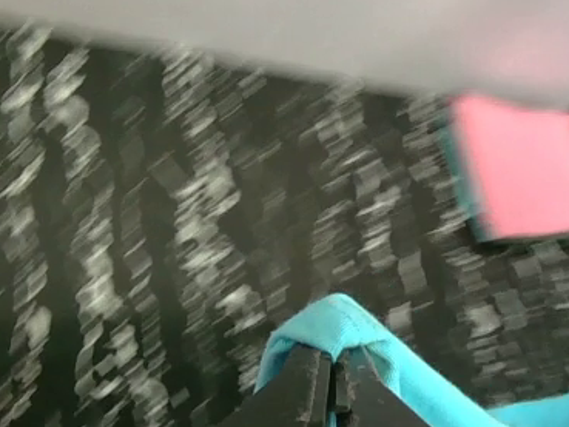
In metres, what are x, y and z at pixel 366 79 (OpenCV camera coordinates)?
(0.114, -0.183, 0.839)

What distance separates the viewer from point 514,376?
68.7 centimetres

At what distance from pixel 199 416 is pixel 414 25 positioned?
21.01 inches

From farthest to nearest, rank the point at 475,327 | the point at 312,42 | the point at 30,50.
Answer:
the point at 312,42, the point at 475,327, the point at 30,50

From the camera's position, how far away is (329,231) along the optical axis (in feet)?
2.264

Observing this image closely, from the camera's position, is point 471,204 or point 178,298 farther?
point 471,204

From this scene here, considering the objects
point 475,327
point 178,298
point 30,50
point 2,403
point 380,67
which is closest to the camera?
point 2,403

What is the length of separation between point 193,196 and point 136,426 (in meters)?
0.242

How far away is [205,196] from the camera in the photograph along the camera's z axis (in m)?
0.650

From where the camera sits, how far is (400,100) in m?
0.857

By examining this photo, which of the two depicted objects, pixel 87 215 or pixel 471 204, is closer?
pixel 87 215

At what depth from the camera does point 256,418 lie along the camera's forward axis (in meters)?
0.089

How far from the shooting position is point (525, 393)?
0.681 metres

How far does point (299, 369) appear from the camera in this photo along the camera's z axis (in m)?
0.108

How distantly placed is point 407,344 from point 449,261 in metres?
0.142

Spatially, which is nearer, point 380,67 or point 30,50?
point 30,50

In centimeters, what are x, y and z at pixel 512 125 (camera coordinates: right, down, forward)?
(33.1, -12.8, 85.8)

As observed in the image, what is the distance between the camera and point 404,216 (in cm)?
74.9

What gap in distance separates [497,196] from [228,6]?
40.9 cm

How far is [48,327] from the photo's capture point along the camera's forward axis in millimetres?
522

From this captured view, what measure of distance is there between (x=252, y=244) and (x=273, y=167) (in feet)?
0.359

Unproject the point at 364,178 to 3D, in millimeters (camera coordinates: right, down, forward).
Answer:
(102, -44, 756)

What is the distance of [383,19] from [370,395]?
0.710m
